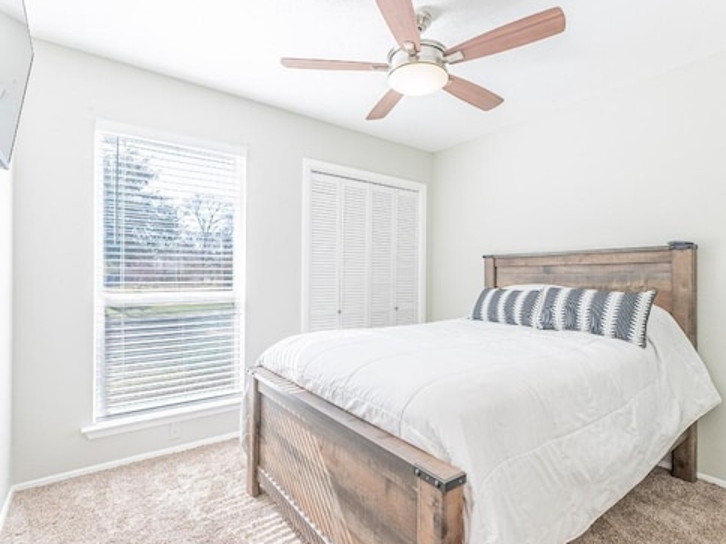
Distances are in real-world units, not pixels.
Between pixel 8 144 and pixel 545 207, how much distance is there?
10.9ft

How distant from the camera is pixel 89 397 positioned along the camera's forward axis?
8.57 ft

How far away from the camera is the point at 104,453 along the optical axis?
2.64m

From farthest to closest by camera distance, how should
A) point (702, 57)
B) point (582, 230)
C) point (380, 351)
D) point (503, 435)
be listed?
point (582, 230)
point (702, 57)
point (380, 351)
point (503, 435)

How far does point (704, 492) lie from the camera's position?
7.34ft

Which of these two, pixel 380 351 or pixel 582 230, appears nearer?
pixel 380 351

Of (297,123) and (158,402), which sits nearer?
(158,402)

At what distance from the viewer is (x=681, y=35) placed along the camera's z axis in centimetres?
222

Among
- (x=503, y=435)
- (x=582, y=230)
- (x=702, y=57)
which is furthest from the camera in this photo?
(x=582, y=230)

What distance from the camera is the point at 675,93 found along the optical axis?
8.41 feet

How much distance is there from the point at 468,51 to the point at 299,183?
1.93 metres

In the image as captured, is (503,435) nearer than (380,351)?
Yes

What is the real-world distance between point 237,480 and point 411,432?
5.30ft

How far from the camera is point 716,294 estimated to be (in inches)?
93.1

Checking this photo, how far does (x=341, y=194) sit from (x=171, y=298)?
169 cm

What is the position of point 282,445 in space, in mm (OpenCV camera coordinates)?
(-391, 859, 2016)

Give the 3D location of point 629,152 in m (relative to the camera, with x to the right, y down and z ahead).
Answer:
(1.91, -0.86, 2.81)

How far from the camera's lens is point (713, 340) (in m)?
2.37

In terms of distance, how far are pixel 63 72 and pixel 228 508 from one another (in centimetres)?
271

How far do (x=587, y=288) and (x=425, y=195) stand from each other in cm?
201

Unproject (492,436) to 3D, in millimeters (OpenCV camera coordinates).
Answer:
(404, 510, 1229)

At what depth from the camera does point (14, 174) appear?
2414 millimetres

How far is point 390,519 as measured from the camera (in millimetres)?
1303
